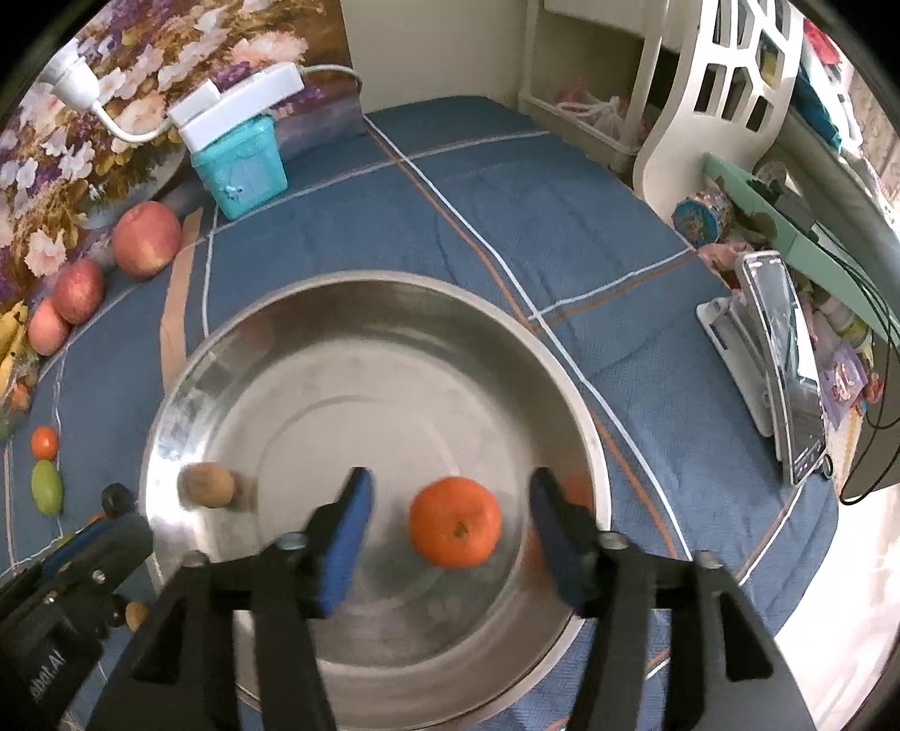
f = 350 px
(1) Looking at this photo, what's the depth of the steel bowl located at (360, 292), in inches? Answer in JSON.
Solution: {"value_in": 7.1}
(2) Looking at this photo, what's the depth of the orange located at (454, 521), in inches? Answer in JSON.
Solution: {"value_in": 5.0}
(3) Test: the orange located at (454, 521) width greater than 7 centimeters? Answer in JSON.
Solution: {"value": false}
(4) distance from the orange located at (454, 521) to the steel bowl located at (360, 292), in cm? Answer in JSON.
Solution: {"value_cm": 12.8}
